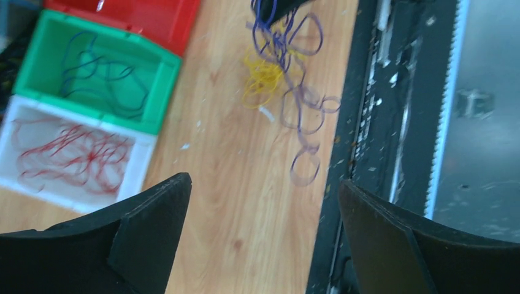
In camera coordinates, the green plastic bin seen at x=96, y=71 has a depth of 0.420 metres.
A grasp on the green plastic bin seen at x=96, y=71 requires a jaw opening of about 0.120 metres.
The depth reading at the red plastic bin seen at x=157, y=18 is 0.424 metres.
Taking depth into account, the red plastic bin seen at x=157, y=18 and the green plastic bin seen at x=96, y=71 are 0.130 metres apart.
